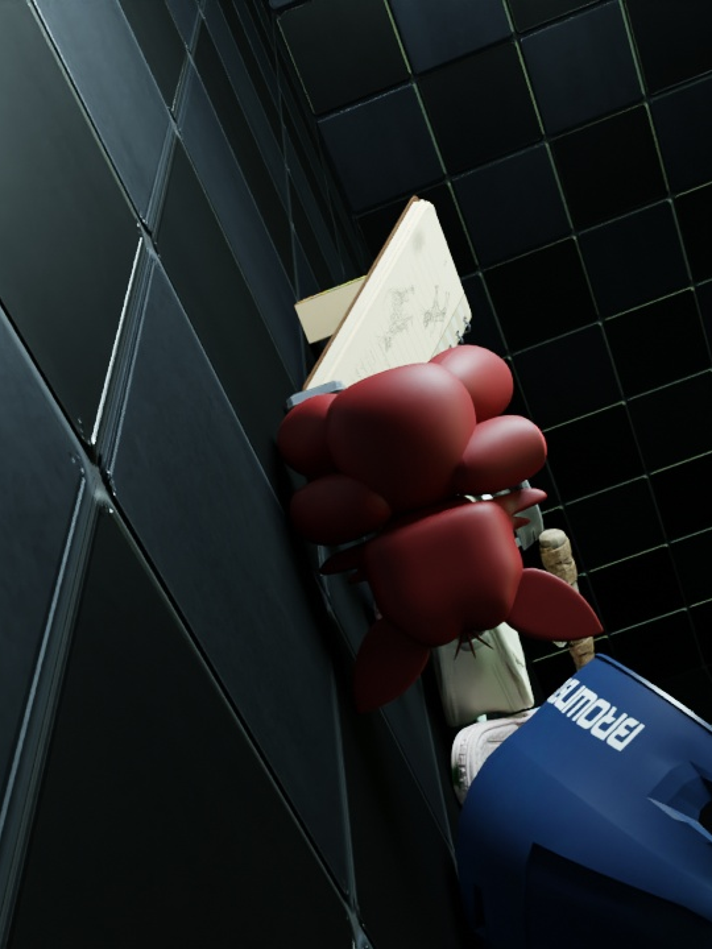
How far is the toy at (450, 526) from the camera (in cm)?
73.6
